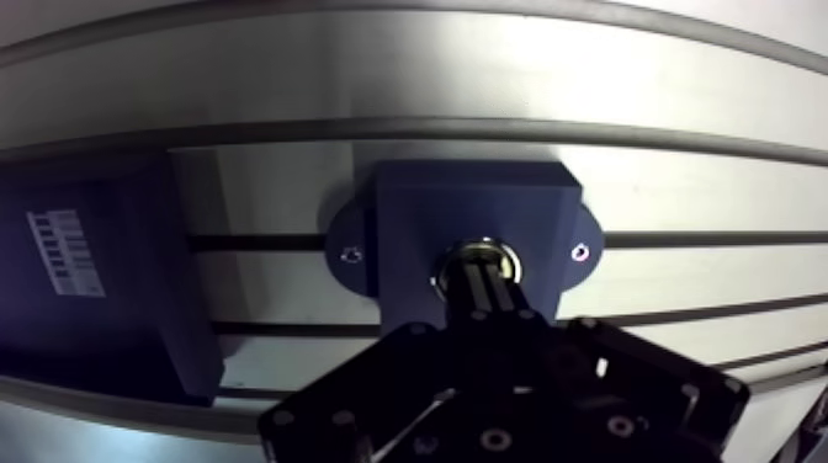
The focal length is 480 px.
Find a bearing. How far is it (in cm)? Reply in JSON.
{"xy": [505, 256], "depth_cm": 17.2}
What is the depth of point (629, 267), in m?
0.210
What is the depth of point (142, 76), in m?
0.162
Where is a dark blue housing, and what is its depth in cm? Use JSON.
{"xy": [407, 209], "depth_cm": 16.6}
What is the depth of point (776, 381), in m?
0.263
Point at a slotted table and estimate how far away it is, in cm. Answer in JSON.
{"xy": [370, 88], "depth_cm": 16.8}
